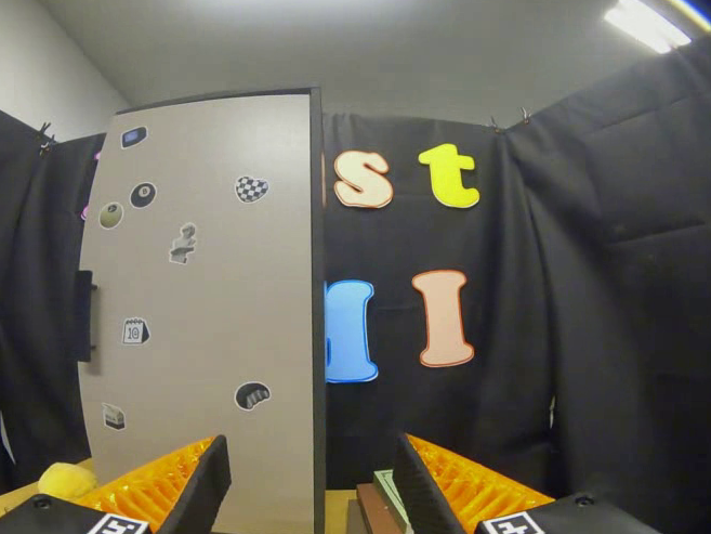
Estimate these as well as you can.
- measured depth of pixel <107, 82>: 164 cm
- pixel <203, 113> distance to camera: 42 cm
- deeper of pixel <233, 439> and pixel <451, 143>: pixel <451, 143>
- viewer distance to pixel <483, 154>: 113 cm
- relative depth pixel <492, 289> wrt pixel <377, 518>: 51 cm
